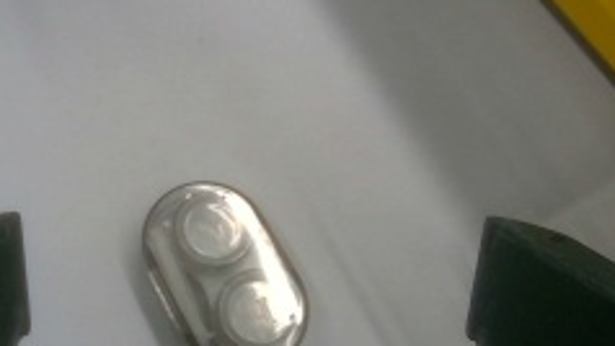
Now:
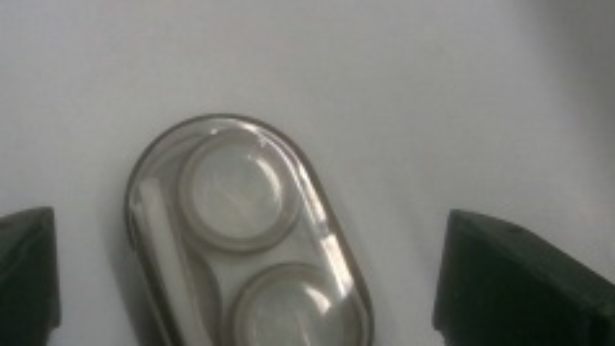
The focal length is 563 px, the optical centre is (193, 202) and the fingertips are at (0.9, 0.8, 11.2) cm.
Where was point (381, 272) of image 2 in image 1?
[313, 277]
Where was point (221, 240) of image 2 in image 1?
[205, 260]
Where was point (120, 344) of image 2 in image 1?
[142, 342]
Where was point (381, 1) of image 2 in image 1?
[295, 107]
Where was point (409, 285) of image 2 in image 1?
[335, 286]
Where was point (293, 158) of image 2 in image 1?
[246, 206]
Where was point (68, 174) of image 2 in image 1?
[100, 232]
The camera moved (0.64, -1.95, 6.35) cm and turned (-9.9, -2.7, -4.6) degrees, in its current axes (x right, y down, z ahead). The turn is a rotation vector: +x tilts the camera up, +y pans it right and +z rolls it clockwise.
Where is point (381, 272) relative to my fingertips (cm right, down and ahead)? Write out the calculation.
Same point in image 1: (313, 277)
Lens distortion: small
Corrected for the turn = (313, 277) rotated by (9.9, 2.7, 4.6) degrees = (337, 190)
Parallax in y = 190 - 272 = -82 px
Pixels from centre = 190 - 202 = -12 px
Depth = (focal length × move down - pixels from centre × move ahead) / parallax = (563 × (-1.95) - (-12) × 6.35) / (-82) = (-1097.85 - (-76.2)) / (-82) = -1021.65 / (-82) = 12.5 cm
Right of the camera = (x - centre x) × depth / focal length = (381 - 193) × 12.5 / 563 = 4.2 cm
Down from the camera = (y - centre y) × depth / focal length = (272 - 202) × 12.5 / 563 = 1.6 cm
Offset = (right, down, depth) - fingertips = (4.2, 1.6, 12.5) - (0.9, 0.8, 11.2) = (3.3, 0.8, 1.3) cm
Between the fingers? maybe
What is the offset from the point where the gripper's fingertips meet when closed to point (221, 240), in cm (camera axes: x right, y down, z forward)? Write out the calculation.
Same point in image 1: (205, 260)
Lens distortion: small
Corrected for the turn = (205, 260) rotated by (9.9, 2.7, 4.6) degrees = (231, 164)
Parallax in y = 164 - 240 = -76 px
Pixels from centre = 164 - 202 = -38 px
Depth = (focal length × move down - pixels from centre × move ahead) / parallax = (563 × (-1.95) - (-38) × 6.35) / (-76) = (-1097.85 - (-241.3)) / (-76) = -856.55 / (-76) = 11.3 cm
Right of the camera = (x - centre x) × depth / focal length = (221 - 193) × 11.3 / 563 = 0.6 cm
Down from the camera = (y - centre y) × depth / focal length = (240 - 202) × 11.3 / 563 = 0.8 cm
Offset = (right, down, depth) - fingertips = (0.6, 0.8, 11.3) - (0.9, 0.8, 11.2) = (-0.3, 0.0, 0.1) cm
Between the fingers? yes
